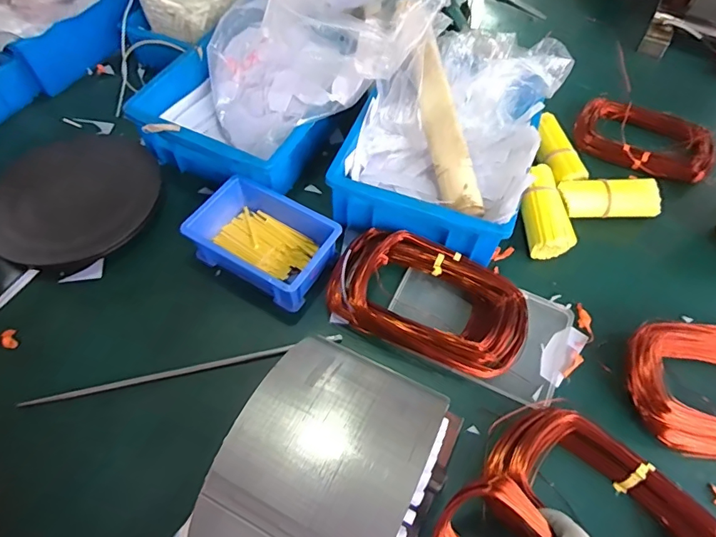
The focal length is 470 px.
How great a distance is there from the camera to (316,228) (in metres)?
0.54

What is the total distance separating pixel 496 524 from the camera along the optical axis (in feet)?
1.34

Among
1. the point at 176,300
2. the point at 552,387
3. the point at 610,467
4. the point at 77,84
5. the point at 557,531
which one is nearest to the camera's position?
the point at 557,531

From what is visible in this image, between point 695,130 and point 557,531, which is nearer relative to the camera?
point 557,531

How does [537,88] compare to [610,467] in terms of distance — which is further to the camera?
[537,88]

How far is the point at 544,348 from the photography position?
489mm

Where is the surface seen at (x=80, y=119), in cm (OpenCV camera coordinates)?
(-38.0, -20.5, 65.6)

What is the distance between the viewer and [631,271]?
557mm

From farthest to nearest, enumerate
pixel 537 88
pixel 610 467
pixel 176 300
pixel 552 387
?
pixel 537 88, pixel 176 300, pixel 552 387, pixel 610 467

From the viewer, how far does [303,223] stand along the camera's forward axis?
54.7cm

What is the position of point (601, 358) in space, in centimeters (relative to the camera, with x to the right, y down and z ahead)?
(25.4, 9.4, 48.8)

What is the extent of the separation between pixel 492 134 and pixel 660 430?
1.184 ft

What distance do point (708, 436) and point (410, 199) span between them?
35.8 centimetres

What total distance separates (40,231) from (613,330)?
63.9 cm

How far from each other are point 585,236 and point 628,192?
7.1 centimetres

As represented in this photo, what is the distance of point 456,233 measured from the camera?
0.50m

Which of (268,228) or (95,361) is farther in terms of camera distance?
(268,228)

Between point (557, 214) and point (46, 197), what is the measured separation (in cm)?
58.7

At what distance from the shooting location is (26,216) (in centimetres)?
54.1

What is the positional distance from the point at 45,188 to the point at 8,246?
0.08 meters

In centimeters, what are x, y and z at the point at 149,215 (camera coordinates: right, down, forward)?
(-24.0, -6.1, 55.0)

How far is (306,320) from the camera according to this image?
20.19 inches

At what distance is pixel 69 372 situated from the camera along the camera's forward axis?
46.9 cm
